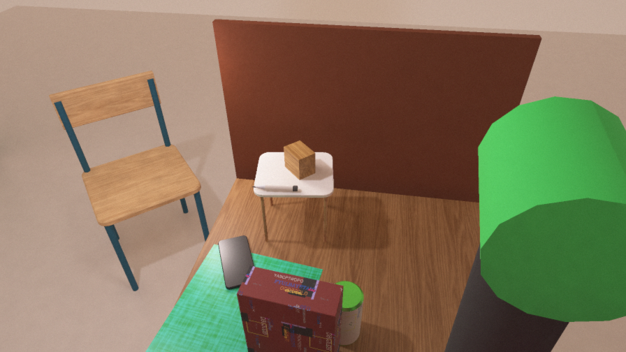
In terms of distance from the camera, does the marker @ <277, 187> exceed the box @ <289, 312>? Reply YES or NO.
YES

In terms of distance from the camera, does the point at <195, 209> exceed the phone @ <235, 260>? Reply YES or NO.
YES

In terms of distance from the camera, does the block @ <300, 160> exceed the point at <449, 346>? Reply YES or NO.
YES

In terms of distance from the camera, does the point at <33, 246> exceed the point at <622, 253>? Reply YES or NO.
YES

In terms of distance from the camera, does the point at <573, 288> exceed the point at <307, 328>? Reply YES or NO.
NO

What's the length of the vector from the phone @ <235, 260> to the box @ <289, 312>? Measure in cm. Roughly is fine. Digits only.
34

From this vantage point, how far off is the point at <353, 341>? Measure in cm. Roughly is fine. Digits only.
82

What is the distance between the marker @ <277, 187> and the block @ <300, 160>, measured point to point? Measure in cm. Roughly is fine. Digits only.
8

